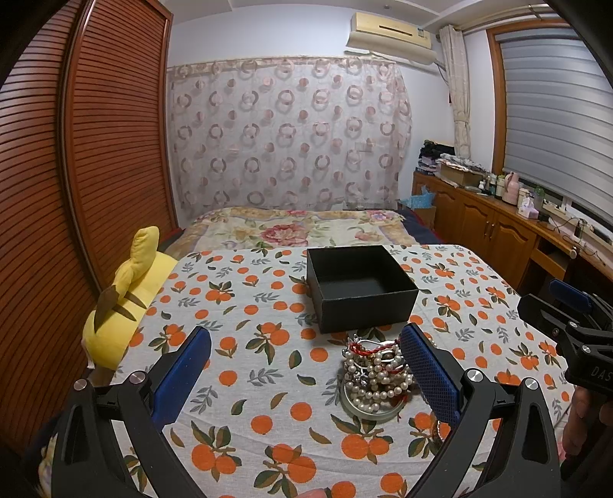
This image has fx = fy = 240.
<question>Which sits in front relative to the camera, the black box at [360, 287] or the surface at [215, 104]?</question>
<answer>The black box at [360, 287].</answer>
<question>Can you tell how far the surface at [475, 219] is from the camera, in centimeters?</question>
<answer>136.5 centimeters.</answer>
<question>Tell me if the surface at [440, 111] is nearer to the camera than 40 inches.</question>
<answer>No.</answer>
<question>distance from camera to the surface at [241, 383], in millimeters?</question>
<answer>222 millimeters.</answer>
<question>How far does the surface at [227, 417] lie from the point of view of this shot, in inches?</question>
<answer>7.3 inches.</answer>
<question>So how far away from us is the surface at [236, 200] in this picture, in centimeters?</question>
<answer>212.2 centimeters.</answer>
